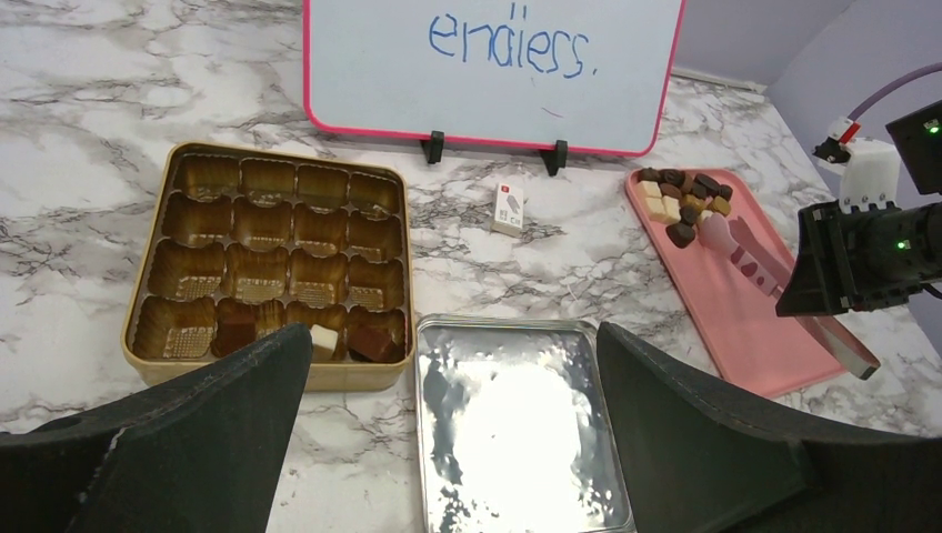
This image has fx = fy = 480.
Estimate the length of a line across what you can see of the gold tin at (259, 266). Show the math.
Real size ≈ 18.1 cm
Edges: (143, 262), (411, 272)
Size in pixels = √((411 - 143)² + (272 - 262)²) = 268 px
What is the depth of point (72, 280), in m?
0.34
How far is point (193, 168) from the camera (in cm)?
37.7
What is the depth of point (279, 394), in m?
0.12
